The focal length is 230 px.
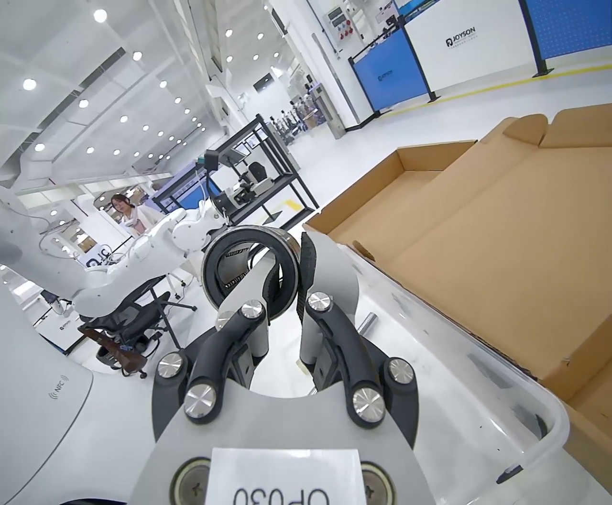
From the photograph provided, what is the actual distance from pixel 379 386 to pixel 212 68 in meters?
6.72

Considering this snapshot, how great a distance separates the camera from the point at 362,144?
3597 millimetres

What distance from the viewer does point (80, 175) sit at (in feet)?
16.52

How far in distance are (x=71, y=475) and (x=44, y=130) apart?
5.51 meters

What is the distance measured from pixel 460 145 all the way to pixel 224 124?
6.07 m

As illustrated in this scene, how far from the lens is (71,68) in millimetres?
2886

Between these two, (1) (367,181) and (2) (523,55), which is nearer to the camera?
(1) (367,181)

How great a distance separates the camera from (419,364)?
0.860 feet

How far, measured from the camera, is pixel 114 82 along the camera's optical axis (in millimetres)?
3710

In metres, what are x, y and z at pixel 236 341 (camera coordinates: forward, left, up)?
(0.080, 0.020, -0.030)

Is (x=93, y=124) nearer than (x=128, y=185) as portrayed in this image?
Yes

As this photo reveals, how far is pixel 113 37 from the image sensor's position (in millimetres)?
2928

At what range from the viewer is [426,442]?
210mm

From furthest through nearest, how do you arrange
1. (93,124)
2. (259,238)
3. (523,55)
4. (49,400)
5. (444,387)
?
(93,124), (523,55), (49,400), (444,387), (259,238)

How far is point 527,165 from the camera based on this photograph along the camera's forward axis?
1.006 ft

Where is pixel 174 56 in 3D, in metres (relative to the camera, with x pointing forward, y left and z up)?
(4.124, 2.223, 3.732)

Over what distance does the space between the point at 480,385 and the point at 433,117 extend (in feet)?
11.11
